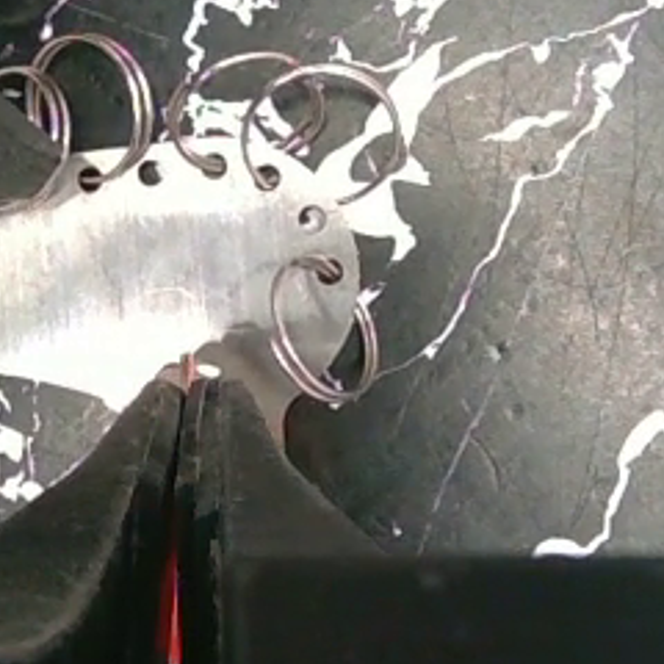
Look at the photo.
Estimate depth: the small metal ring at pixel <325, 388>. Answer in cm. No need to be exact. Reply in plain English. About 17 cm from the camera.
